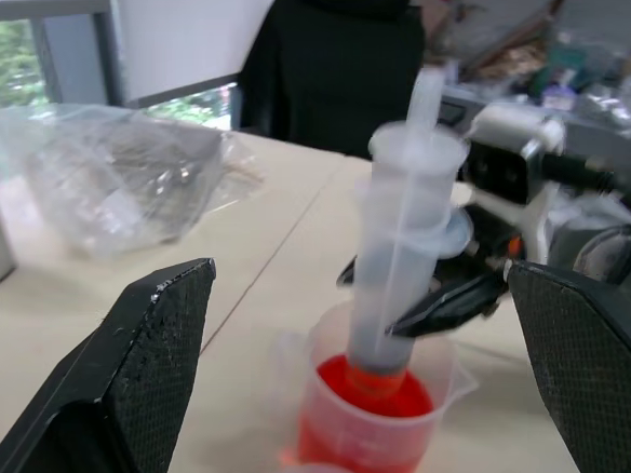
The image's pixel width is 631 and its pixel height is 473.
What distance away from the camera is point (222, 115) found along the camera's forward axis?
1242 mm

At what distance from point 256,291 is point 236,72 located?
95.8 cm

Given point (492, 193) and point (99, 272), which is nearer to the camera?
point (492, 193)

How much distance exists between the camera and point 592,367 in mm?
69

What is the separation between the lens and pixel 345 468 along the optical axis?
223 mm

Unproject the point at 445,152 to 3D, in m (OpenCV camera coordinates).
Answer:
(0.051, -0.033, 0.167)

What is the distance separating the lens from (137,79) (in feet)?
2.793

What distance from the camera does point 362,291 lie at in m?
0.199

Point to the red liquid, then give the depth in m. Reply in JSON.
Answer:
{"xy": [375, 399], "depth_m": 0.231}

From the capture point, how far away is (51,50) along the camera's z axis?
755 millimetres

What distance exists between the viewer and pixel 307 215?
0.529 meters

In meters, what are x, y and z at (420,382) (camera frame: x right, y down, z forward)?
(0.059, 0.082, 0.237)

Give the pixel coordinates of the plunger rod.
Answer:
[418, 100]

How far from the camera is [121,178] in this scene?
0.419 m

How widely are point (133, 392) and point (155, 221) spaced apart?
383mm

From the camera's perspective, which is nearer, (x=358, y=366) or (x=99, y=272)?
(x=358, y=366)

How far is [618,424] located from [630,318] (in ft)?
0.054

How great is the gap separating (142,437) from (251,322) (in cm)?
31.0

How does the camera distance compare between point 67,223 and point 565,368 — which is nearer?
point 565,368
